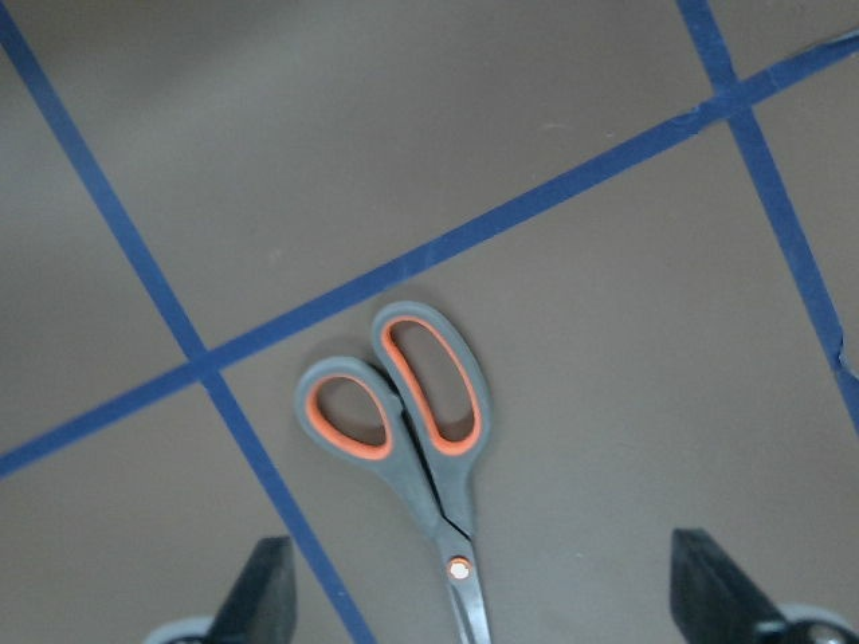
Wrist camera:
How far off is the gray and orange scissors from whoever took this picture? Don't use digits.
eleven inches
